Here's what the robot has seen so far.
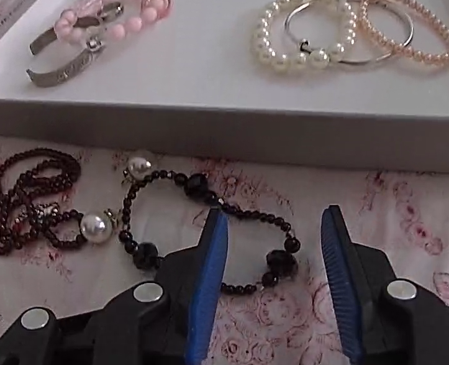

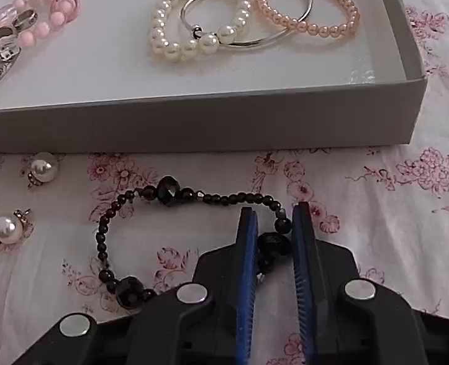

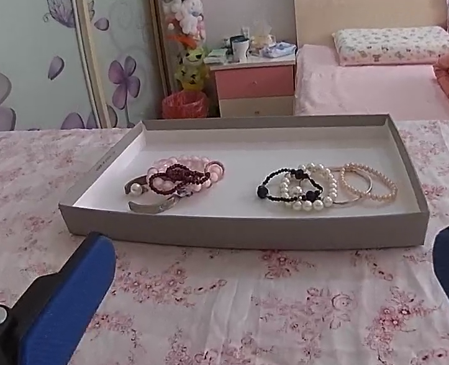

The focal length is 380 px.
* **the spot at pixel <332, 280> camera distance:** 27.0 cm
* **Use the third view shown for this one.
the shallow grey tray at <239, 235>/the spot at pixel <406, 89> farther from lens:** the spot at pixel <406, 89>
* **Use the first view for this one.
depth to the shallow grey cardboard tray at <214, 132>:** 14.6 cm
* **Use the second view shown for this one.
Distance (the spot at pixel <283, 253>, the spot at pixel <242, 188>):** 3.1 cm
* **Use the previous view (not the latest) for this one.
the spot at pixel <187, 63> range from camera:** 18.2 cm
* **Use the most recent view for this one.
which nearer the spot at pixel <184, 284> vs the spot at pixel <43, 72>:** the spot at pixel <184, 284>
